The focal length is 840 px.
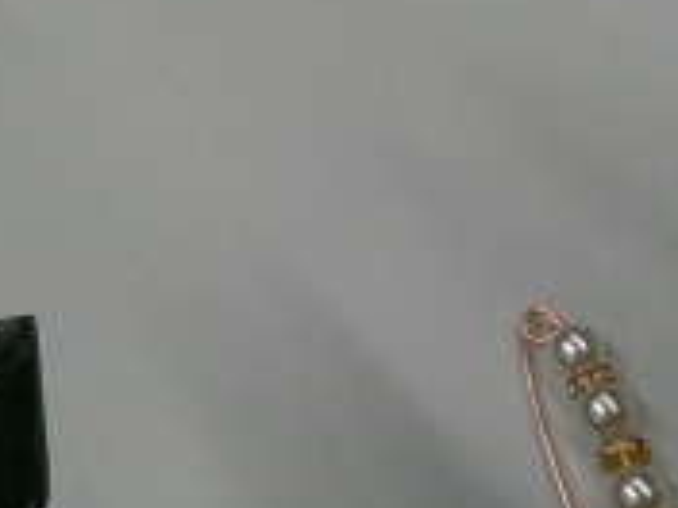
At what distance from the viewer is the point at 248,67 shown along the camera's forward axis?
23.0 cm

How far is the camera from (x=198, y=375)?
189 millimetres

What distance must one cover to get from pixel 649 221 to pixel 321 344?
77 mm

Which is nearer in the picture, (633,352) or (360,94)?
(633,352)

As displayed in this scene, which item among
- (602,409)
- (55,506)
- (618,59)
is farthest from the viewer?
(618,59)

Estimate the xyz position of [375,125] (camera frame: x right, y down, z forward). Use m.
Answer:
(0.009, -0.032, 0.211)

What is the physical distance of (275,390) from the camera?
18.3 cm

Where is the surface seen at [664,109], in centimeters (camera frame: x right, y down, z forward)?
(7.6, -3.4, 19.4)

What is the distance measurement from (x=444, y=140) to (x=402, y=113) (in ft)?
0.046

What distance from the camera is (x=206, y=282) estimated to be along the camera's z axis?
0.201 m

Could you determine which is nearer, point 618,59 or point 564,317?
point 564,317

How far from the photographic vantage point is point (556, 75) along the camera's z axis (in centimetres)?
20.6

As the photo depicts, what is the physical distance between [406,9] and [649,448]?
13.1 cm

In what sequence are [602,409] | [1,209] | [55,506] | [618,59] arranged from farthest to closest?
[1,209] > [618,59] > [55,506] > [602,409]

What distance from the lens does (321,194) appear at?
20.5 centimetres

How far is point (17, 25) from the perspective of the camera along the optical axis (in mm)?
260

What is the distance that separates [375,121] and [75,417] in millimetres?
101

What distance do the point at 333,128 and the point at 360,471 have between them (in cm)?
8.8

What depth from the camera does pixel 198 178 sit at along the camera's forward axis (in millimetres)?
216

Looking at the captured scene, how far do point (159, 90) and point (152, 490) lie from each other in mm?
111

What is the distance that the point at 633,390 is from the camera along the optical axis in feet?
0.543

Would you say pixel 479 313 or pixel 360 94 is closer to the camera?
pixel 479 313

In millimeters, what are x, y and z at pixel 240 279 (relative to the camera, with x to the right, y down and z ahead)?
(-23, 6, 199)
